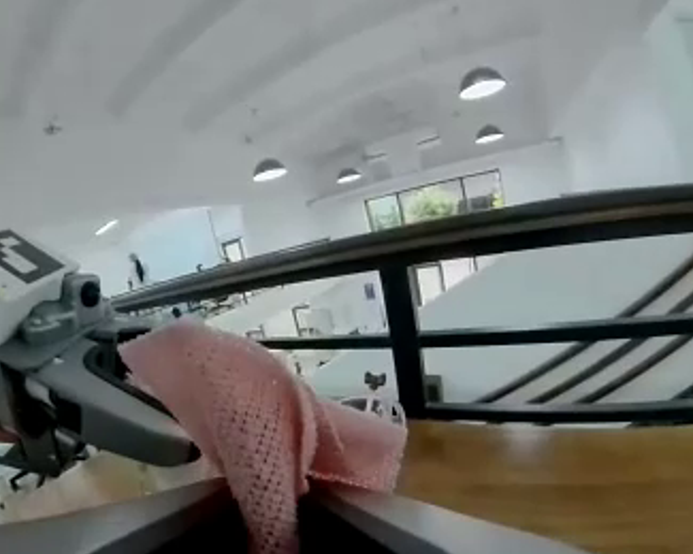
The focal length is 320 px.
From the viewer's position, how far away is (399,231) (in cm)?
65.3

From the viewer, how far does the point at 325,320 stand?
764.7cm

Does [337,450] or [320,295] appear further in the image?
[320,295]

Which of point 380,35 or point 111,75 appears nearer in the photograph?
point 111,75

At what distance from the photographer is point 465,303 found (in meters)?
2.077

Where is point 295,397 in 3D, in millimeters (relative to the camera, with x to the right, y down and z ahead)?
(-16, 39, 98)

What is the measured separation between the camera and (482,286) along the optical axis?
6.719 ft

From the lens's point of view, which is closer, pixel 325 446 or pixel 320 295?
pixel 325 446

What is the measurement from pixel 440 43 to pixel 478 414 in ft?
16.753

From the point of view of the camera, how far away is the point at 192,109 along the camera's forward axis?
436.6 cm

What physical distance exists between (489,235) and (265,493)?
57.6 cm

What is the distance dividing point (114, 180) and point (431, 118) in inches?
221.77

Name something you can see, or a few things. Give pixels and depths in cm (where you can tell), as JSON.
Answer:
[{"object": "dark metal railing", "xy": [602, 218]}, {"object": "cloth", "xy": [263, 418], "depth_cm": 9.1}]

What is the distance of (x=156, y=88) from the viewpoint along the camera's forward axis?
3572 mm

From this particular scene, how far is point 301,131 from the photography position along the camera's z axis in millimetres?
5796

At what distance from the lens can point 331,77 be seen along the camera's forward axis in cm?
461.2

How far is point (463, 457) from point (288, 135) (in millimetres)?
6278

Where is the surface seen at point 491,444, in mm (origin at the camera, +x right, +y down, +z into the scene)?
(204, 217, 395)
